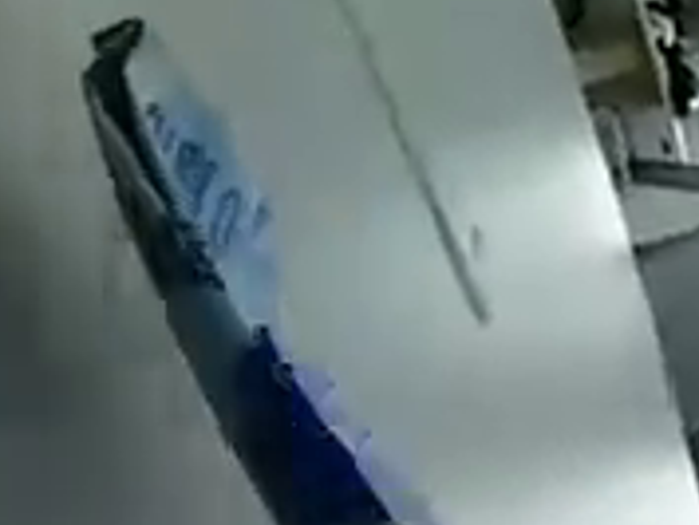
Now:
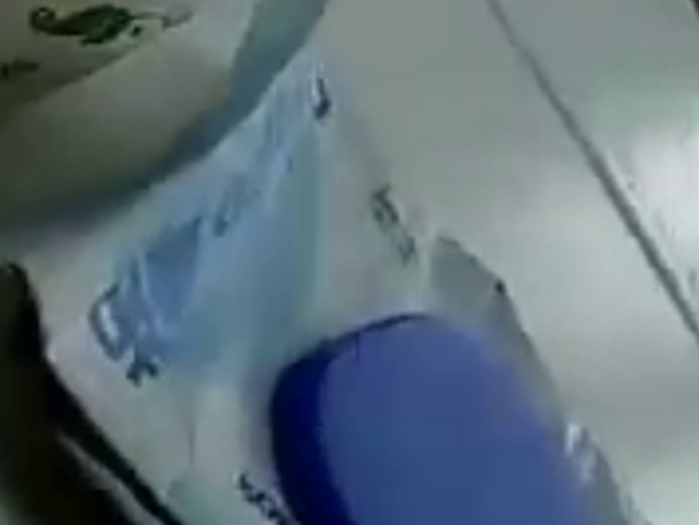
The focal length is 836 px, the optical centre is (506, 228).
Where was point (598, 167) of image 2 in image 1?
[400, 132]
